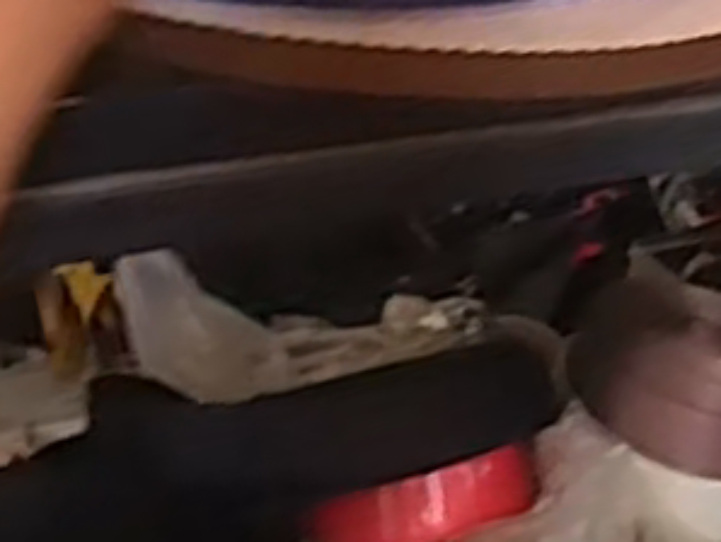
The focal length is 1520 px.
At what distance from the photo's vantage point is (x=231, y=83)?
36.3 centimetres

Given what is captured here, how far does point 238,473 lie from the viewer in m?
0.516

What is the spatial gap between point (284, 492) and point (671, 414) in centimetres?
13.3

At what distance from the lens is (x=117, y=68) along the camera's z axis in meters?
0.354

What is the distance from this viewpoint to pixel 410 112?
38.6 cm

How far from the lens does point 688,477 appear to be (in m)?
0.513

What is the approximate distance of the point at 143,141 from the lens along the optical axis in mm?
360

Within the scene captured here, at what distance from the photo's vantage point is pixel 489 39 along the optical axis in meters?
0.349

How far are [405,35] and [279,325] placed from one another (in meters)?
0.331

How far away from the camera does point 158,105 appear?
36.0cm

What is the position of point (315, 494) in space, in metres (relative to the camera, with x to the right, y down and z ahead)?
(-0.015, 0.076, 0.522)

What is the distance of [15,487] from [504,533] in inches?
5.95

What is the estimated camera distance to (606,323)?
55.5cm

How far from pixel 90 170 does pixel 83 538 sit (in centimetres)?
16.7

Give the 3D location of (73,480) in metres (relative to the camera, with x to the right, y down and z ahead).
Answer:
(-0.090, 0.066, 0.491)

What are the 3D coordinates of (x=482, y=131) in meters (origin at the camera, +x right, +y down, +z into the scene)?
(0.032, -0.036, 0.394)
